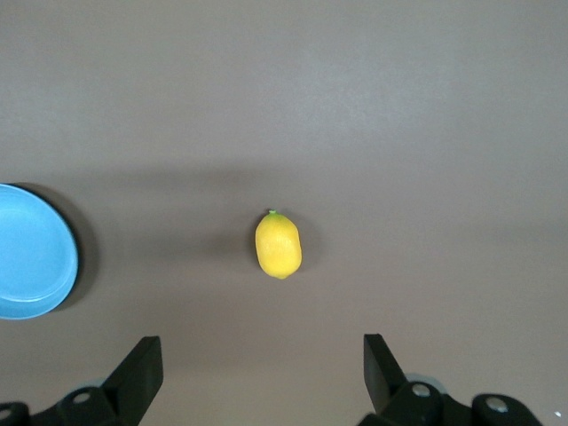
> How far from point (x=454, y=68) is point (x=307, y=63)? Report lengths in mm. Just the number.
190
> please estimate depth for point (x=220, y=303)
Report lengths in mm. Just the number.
513
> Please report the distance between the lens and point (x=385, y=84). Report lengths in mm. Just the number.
443
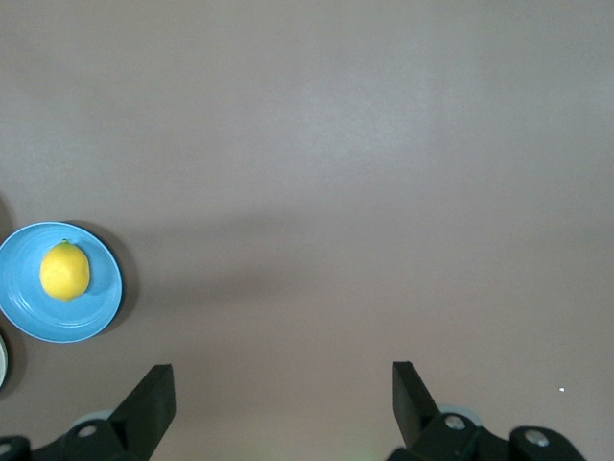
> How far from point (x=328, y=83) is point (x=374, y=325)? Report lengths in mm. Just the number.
401
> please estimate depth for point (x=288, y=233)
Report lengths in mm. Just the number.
604
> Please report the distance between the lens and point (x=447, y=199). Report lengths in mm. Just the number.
602
